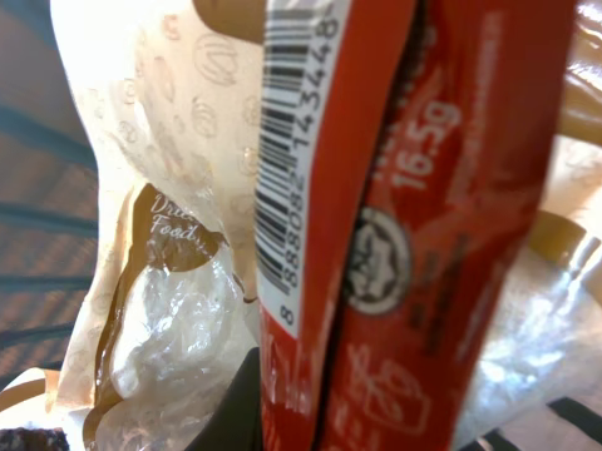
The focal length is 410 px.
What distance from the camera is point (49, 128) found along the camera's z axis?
0.164 m

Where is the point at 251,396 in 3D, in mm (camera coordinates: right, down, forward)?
(-8, 29, 70)

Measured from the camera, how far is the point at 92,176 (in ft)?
0.658

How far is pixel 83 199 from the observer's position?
20.6 cm

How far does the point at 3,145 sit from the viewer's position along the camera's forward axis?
156 millimetres

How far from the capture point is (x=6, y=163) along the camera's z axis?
0.161m

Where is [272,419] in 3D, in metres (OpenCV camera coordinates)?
(-0.004, 0.031, 0.064)

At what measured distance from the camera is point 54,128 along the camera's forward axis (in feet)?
0.545

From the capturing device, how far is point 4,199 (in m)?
0.171

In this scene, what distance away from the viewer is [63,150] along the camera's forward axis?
0.580ft

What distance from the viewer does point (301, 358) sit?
0.064 m

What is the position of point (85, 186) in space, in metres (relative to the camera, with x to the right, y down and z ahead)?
(-0.103, -0.019, 0.202)

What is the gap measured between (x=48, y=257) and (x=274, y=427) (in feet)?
0.637
